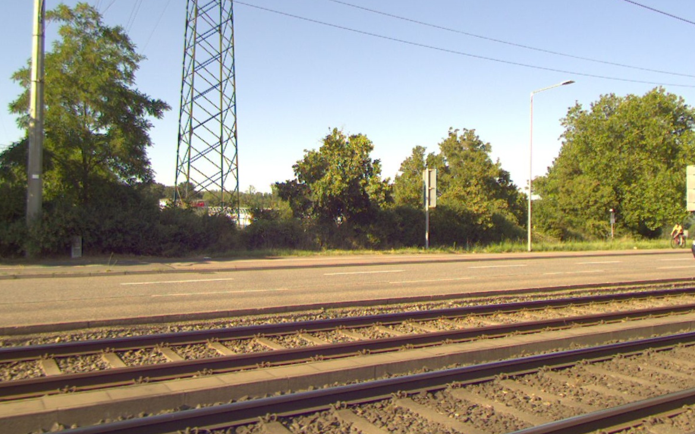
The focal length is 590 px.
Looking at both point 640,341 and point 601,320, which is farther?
point 601,320

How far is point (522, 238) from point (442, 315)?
2588cm

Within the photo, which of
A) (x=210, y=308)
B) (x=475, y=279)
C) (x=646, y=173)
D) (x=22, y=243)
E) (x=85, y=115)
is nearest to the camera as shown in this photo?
(x=210, y=308)

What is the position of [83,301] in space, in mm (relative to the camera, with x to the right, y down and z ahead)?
(-4599, 1409, 9906)

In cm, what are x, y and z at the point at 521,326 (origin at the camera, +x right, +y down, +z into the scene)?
(250, 152, 872)

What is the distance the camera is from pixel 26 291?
37.4ft

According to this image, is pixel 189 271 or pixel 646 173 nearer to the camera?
pixel 189 271

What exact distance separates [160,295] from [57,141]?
15.7 meters

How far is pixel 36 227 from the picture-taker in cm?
1850

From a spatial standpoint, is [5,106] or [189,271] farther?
[5,106]

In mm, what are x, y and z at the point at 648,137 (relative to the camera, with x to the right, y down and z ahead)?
(30302, -7822, 61444)

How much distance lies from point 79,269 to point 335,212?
14.6m

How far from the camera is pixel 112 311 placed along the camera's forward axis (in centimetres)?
887

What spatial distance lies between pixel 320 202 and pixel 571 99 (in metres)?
48.4

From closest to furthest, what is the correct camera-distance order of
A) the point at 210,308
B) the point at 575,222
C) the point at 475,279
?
the point at 210,308 → the point at 475,279 → the point at 575,222

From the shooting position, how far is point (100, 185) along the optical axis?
22.2 m

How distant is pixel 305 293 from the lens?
11.3m

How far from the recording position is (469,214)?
1360 inches

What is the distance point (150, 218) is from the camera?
21869 millimetres

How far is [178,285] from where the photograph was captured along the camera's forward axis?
12.7 m

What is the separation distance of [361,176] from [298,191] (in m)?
3.01

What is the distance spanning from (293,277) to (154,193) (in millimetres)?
11306

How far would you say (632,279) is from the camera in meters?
14.7
